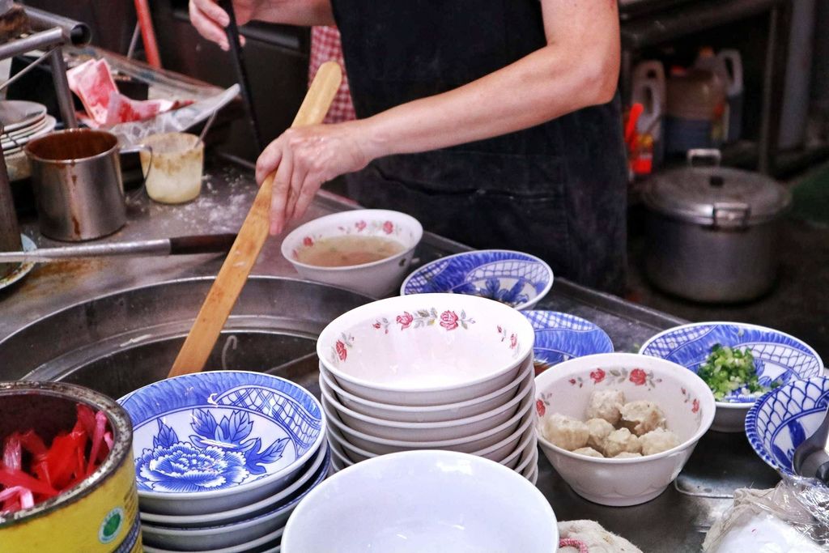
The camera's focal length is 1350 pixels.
The width across the bowl of meatballs at (620,424) works out to 147 millimetres.
The real width of the blue and white porcelain bowl at (219,439) is roughly 152 millimetres.
The real width of the large metal pot at (713,231) is roughly 304 millimetres.
In the real world, the longest dimension of the bowl of chopped green onion at (735,363) is about 174 millimetres.
Of the large metal pot at (713,231) and the wooden paddle at (249,240), the one in front from the camera's view is the wooden paddle.
Lengthwise, the white ceramic bowl at (426,348) comes in at around 177 millimetres.
